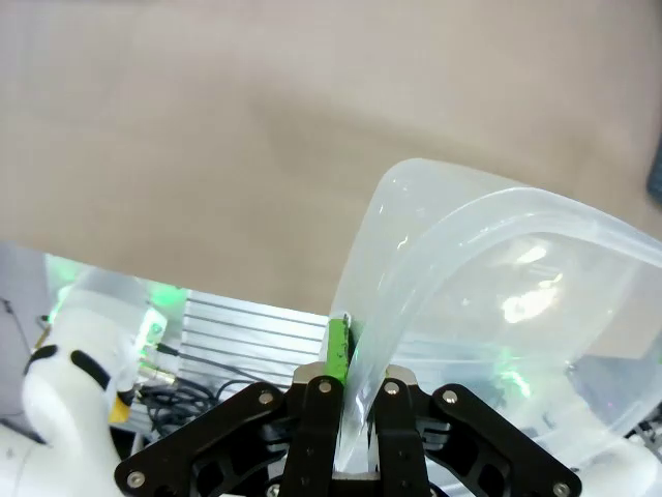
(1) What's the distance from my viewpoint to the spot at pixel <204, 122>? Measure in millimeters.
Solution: I'd say 300 mm.
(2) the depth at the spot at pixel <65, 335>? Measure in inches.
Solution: Depth: 14 in.
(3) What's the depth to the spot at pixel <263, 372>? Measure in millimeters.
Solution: Somewhere near 583 mm.
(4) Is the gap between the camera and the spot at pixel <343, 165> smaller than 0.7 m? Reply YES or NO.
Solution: YES.
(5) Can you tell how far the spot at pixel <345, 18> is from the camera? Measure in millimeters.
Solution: It's about 277 mm away.
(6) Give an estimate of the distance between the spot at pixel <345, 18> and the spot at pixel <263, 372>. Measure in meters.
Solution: roughly 0.51 m
